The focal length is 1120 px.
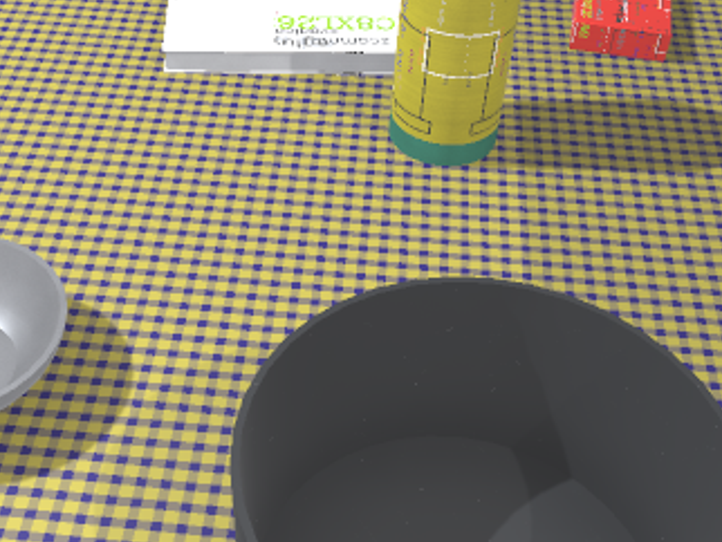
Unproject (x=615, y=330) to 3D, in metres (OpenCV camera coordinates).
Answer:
(0.093, 0.022, 0.418)

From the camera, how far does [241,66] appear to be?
26.93 inches

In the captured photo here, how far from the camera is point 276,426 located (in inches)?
16.41

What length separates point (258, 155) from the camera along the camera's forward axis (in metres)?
0.63

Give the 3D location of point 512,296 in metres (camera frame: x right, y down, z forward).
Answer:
(0.057, 0.010, 0.430)

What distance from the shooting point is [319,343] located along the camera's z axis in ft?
1.36

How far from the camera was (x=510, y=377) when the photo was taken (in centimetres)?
45.8

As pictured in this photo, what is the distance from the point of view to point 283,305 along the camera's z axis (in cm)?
54.5

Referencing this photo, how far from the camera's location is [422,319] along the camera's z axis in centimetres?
43.7

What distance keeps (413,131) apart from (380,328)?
0.703 feet

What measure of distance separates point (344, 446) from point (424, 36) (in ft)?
0.74

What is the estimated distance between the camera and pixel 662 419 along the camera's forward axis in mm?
418

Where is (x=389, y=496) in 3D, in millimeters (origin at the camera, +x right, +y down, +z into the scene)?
(12, 93, 463)

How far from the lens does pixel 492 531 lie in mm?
454
